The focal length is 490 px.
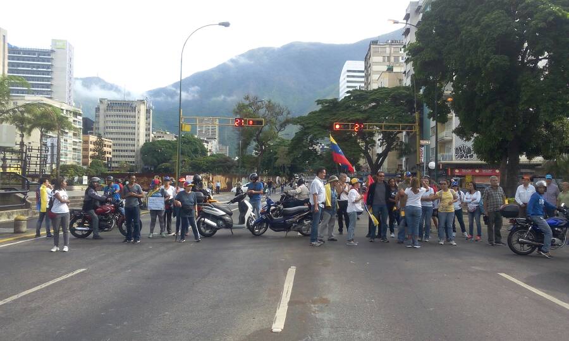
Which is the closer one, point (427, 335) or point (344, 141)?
point (427, 335)

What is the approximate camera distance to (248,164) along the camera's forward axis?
71938mm

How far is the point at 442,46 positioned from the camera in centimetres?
2320

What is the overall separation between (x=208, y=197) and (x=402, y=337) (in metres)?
11.8

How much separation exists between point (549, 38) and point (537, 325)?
59.3ft

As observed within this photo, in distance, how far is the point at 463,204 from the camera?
1418 centimetres

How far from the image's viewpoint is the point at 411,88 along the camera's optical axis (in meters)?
28.8

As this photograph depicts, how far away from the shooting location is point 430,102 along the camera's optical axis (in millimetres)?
26281

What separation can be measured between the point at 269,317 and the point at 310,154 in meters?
39.4

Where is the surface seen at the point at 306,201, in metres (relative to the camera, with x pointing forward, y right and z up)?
(13.47, 0.60, -0.85)

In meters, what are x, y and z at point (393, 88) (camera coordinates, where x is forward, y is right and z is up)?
(42.97, 9.60, 7.26)

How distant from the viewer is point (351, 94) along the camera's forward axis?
42.9m

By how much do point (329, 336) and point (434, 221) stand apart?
11.0m

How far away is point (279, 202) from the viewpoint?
13992 mm

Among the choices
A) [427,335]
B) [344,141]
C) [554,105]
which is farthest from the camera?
[344,141]

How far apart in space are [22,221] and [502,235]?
14350mm

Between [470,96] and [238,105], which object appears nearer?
[470,96]

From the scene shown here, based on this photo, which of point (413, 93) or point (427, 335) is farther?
point (413, 93)

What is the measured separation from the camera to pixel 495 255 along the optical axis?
1059cm

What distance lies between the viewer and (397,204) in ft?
42.5

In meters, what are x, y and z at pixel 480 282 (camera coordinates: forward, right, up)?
(7.71, 3.10, -1.77)

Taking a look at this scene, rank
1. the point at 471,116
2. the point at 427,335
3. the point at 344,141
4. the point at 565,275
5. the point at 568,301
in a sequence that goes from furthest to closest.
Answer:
the point at 344,141 → the point at 471,116 → the point at 565,275 → the point at 568,301 → the point at 427,335

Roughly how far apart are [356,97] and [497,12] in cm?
2219
